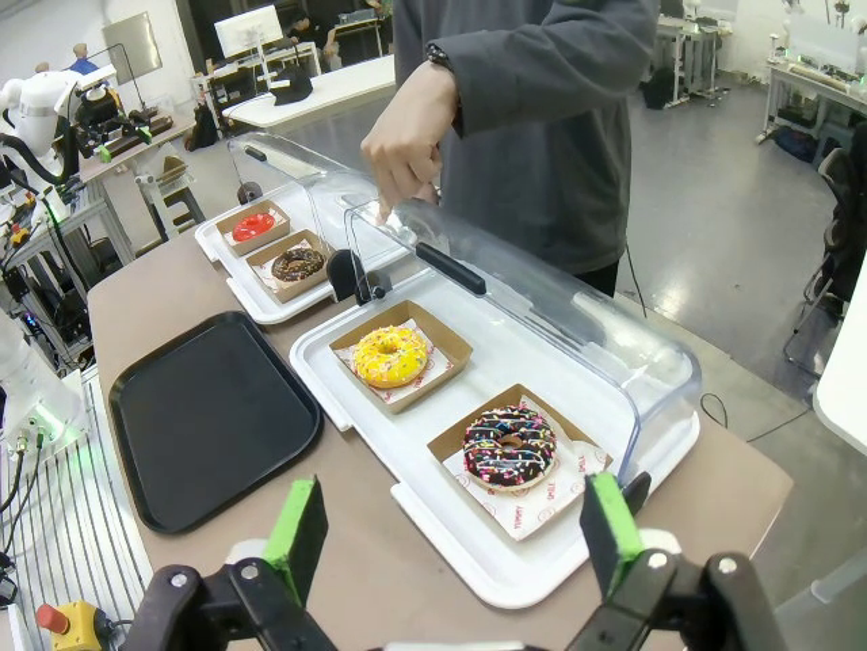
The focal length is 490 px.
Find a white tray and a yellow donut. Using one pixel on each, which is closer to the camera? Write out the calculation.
White tray: pixel (512, 575), depth ≈ 39.9 cm
Yellow donut: pixel (393, 353), depth ≈ 60.7 cm
Compare the depths: 39.9 < 60.7
Answer: white tray
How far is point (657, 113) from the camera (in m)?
3.376
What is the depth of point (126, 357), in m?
0.717
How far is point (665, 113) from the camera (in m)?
3.381
